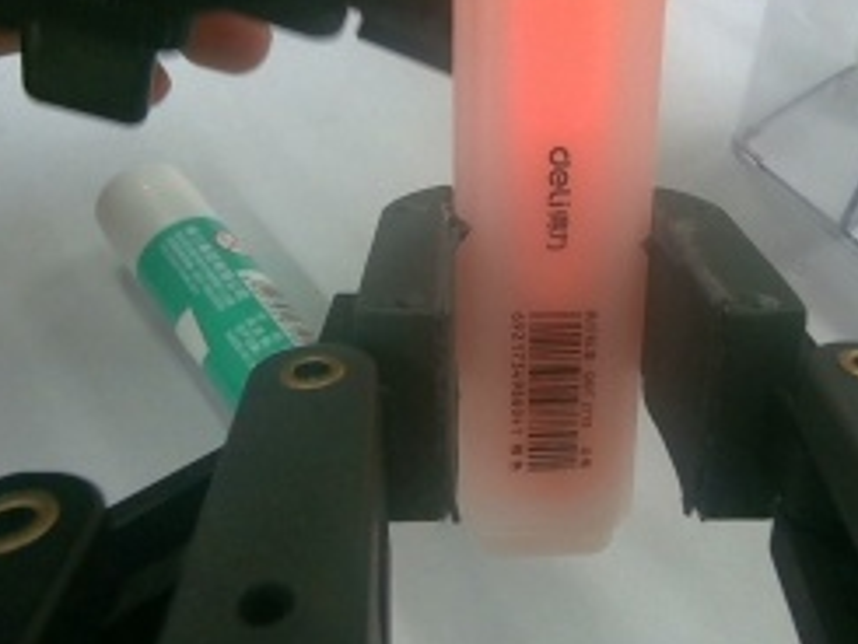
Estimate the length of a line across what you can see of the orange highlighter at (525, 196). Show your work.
Physical span ~ 2.2 cm
Endpoints: (457, 196), (649, 196)
Span in the image = 649 - 457 = 192 px
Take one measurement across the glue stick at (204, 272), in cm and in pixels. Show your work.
Physical span ~ 2.3 cm
Endpoints: (158, 305), (241, 247)
Span in the image = sqrt((241 - 158)**2 + (305 - 247)**2) = 101 px
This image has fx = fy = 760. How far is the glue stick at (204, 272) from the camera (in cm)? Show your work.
Distance from the camera = focal length * physical span / span in the image = 760 * 2.3 / 101 = 17.3 cm
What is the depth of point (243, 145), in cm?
23.1
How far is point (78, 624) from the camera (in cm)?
5.3
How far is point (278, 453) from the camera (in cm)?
6.0
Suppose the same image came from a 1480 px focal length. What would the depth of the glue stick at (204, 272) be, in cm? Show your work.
Distance from the camera = focal length * physical span / span in the image = 1480 * 2.3 / 101 = 33.7 cm
